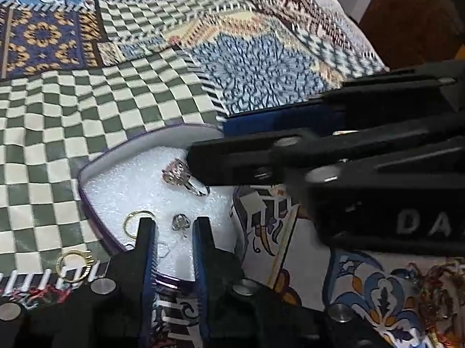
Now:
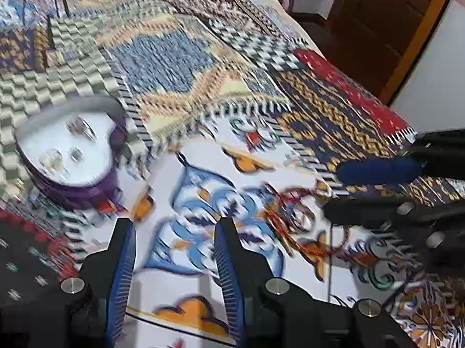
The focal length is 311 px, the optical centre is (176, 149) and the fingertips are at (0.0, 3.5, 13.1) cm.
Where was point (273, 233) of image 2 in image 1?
[421, 326]
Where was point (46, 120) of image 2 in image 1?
[123, 157]
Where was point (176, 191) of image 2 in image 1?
[326, 282]
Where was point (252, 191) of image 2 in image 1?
[398, 273]
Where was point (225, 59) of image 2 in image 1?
[336, 83]
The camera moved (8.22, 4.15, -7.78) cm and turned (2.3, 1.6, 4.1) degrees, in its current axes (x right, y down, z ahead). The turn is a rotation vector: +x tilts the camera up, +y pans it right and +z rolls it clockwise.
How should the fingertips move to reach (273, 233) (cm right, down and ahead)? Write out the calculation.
Same point in image 1: (421, 326)
Lens distortion: too large to triangulate
Depth by eye ≈ 19.4 cm
Right of the camera ≈ 6.4 cm
Down from the camera ≈ 5.6 cm
Offset = (right, down, depth) − fingertips = (6.4, 5.6, 19.4) − (0.0, 3.5, 13.1) = (6.4, 2.1, 6.3) cm
Between the fingers? no
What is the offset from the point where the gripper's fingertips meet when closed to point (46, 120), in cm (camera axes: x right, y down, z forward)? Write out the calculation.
Same point in image 1: (123, 157)
Lens distortion: too large to triangulate
Depth by eye ≈ 25.9 cm
Right of the camera ≈ -11.6 cm
Down from the camera ≈ -2.6 cm
Offset = (right, down, depth) − fingertips = (-11.6, -2.6, 25.9) − (0.0, 3.5, 13.1) = (-11.6, -6.1, 12.8) cm
Between the fingers? no
